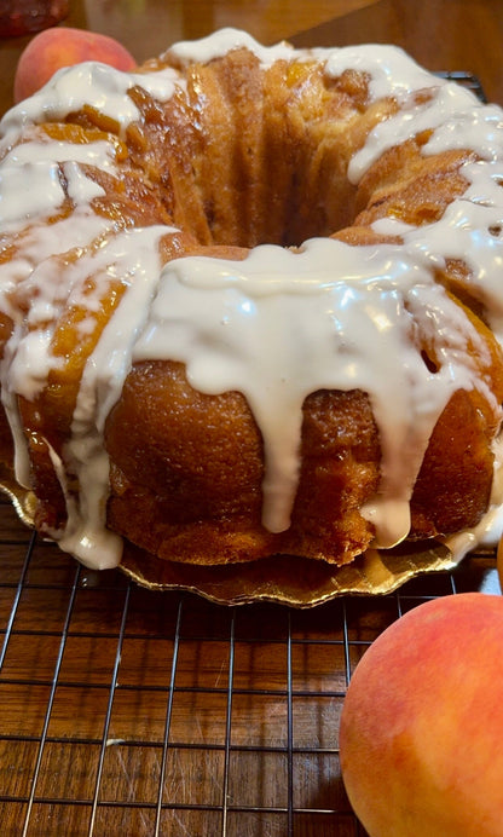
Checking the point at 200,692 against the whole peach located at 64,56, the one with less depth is the point at 200,692.
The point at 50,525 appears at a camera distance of 0.585 m.
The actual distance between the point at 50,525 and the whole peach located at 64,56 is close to 0.338 m.
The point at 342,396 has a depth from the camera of 0.542 m.
